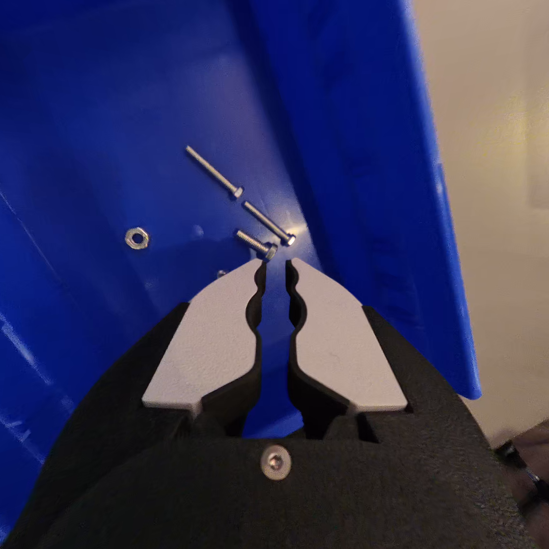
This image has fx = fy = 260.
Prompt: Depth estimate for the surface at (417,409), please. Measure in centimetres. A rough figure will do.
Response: about 6 cm

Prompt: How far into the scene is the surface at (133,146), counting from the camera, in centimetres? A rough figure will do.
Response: about 17 cm

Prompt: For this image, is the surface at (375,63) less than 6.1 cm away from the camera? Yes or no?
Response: no

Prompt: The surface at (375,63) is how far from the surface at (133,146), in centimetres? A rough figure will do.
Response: about 14 cm

